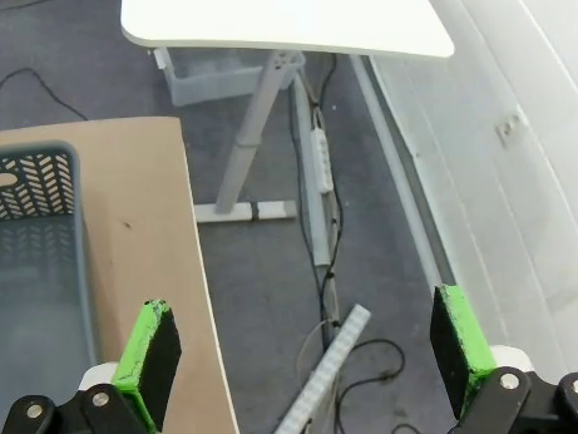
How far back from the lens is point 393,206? approx. 169 cm
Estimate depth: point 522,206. approx. 123 cm
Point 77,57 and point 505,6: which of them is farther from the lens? point 77,57
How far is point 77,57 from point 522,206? approx. 169 cm
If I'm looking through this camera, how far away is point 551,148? approx. 110 cm
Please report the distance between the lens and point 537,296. approx. 120 cm
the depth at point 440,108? approx. 154 cm
